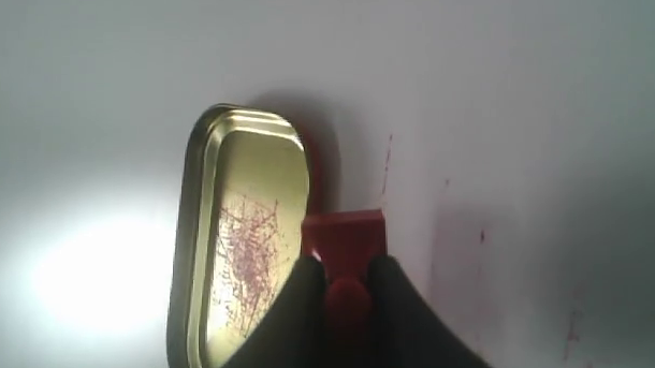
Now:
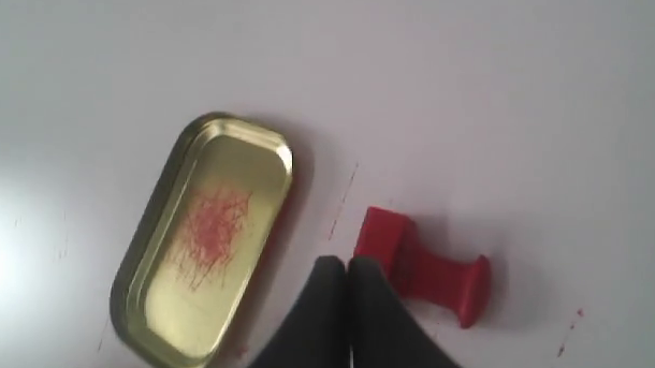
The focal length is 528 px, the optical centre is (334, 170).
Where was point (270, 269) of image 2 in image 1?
hidden
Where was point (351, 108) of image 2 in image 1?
[369, 53]
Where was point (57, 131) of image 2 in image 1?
[95, 168]
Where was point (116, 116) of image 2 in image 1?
[137, 138]
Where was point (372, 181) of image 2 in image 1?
[418, 154]
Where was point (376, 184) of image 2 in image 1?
[425, 156]
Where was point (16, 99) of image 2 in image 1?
[61, 142]
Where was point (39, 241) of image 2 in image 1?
[105, 293]
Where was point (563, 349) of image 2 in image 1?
out of view
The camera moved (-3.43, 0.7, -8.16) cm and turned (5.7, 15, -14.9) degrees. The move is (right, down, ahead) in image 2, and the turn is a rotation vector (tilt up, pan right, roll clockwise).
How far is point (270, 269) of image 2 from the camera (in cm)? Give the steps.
In image 1: hidden, so can't triangulate
Depth ~ 25.0 cm
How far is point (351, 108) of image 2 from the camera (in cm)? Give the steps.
In image 1: (369, 53)
Lens distortion: small
With the camera's turn undone = (369, 53) rotated by (-5.7, -15, 14.9) degrees = (254, 101)
Parallax in x = 254 - 351 = -97 px
Pixels from centre = 254 - 334 = -80 px
Depth = (focal length * move right - pixels from centre * move ahead) / parallax = (528 * (-3.43) - (-80) * (-8.16)) / (-97) = (-1811.04 - 652.8) / (-97) = -2463.84 / (-97) = 25.4 cm
